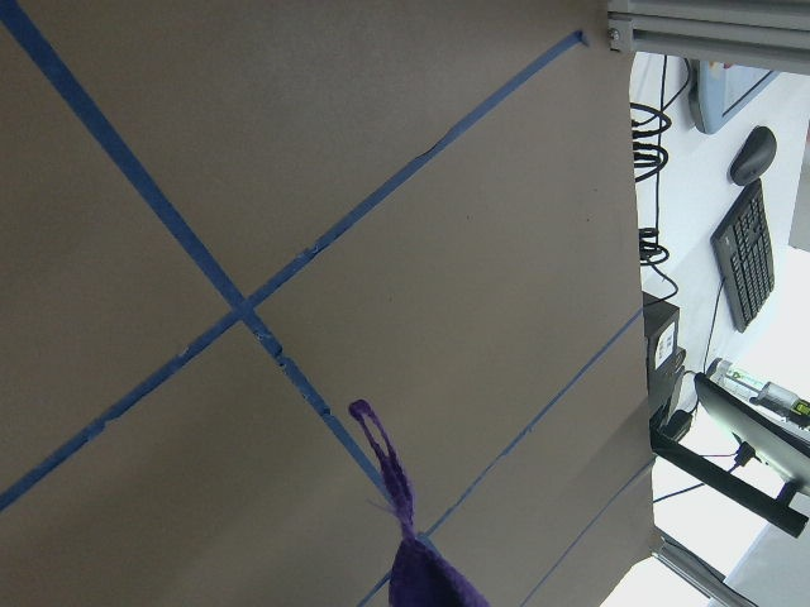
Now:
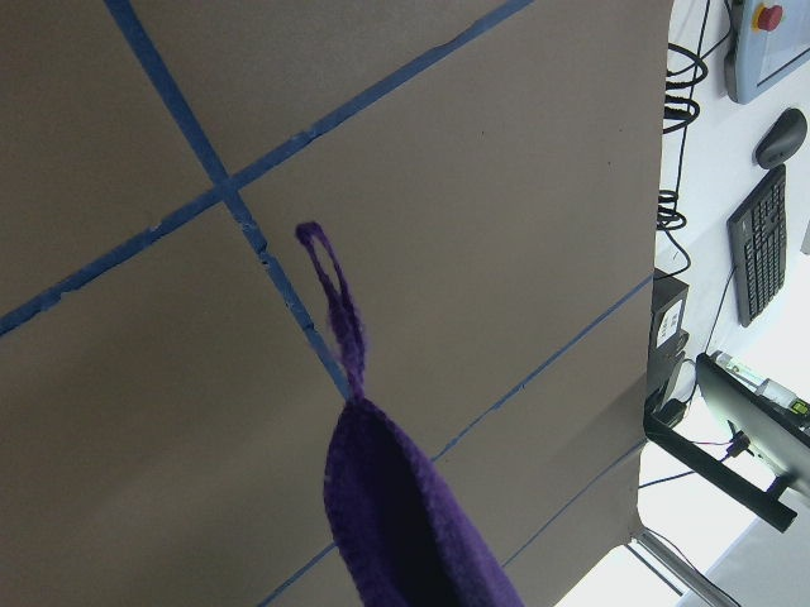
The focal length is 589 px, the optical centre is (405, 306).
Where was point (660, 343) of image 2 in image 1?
[658, 364]
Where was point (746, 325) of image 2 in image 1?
[742, 330]
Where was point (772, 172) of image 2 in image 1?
[748, 188]
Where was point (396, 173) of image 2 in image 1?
[393, 267]
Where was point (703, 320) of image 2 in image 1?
[698, 332]
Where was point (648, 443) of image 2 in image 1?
[657, 459]
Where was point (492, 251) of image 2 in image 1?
[487, 316]
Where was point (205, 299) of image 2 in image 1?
[231, 405]
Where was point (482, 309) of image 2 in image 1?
[483, 368]
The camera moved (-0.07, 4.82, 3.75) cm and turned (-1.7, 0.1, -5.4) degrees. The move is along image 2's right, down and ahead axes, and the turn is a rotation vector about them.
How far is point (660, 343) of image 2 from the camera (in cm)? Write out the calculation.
In image 1: (658, 364)
Lens distortion: small
Corrected for the turn = (658, 364) rotated by (1.7, -0.1, 5.4) degrees = (650, 370)
Parallax in y = 370 - 343 = 27 px
Pixels from centre = 370 - 306 = 64 px
Depth = (focal length * move down - pixels from centre * move ahead) / parallax = (589 * 4.82 - 64 * 3.75) / 27 = (2838.98 - 240) / 27 = 2598.98 / 27 = 96.3 cm
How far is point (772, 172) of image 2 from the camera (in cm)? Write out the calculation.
In image 1: (748, 188)
Lens distortion: small
Corrected for the turn = (748, 188) rotated by (1.7, -0.1, 5.4) degrees = (759, 203)
Parallax in y = 203 - 172 = 31 px
Pixels from centre = 203 - 306 = -103 px
Depth = (focal length * move down - pixels from centre * move ahead) / parallax = (589 * 4.82 - (-103) * 3.75) / 31 = (2838.98 - (-386.25)) / 31 = 3225.23 / 31 = 104.0 cm
